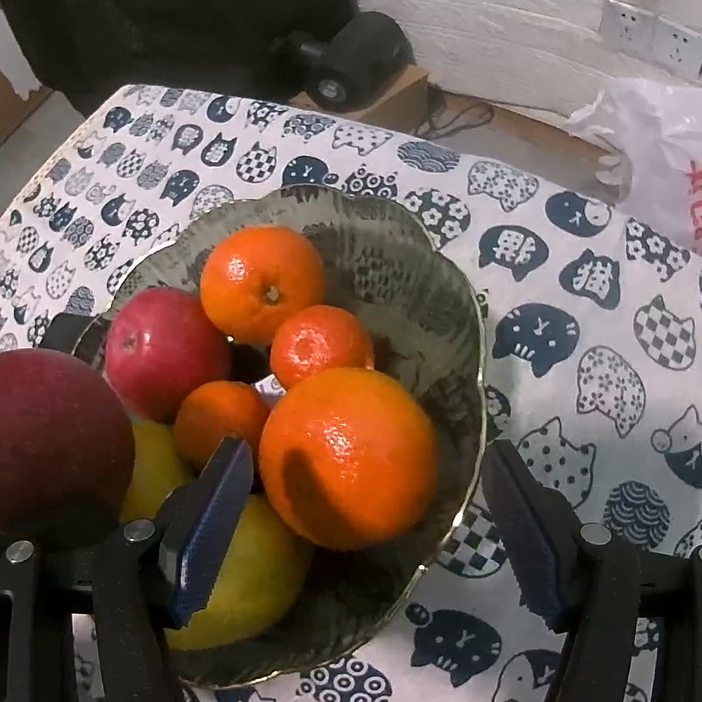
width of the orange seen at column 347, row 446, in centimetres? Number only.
6.3
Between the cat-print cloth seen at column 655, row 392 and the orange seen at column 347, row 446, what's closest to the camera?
orange
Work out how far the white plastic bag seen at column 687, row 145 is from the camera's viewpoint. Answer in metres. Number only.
0.397
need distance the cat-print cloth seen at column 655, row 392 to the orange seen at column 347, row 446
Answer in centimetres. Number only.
15.1
